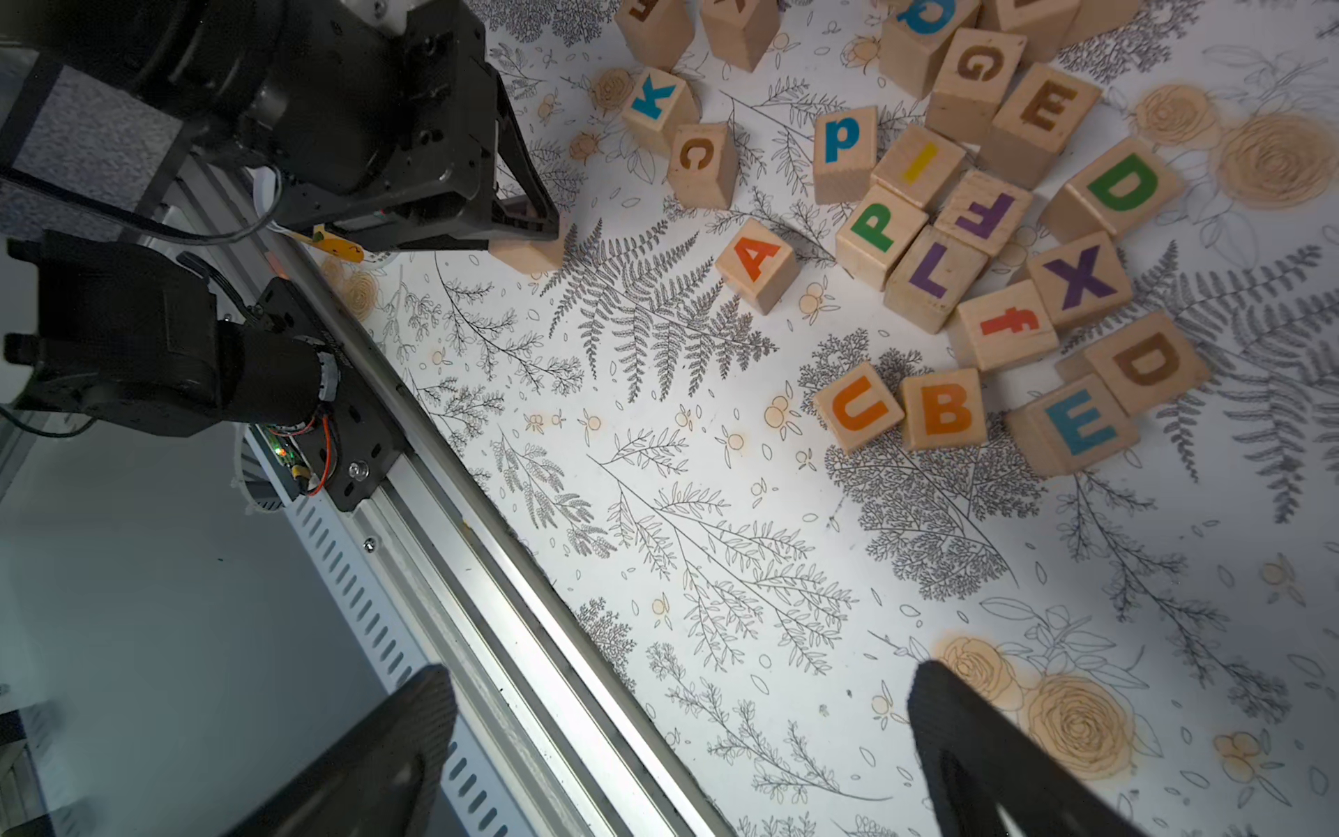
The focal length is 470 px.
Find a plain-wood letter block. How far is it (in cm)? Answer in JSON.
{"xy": [1043, 111], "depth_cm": 20.0}
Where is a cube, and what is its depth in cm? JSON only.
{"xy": [1146, 361], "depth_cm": 18.0}
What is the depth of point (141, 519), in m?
0.43
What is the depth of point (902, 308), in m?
0.23
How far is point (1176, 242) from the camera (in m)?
0.20
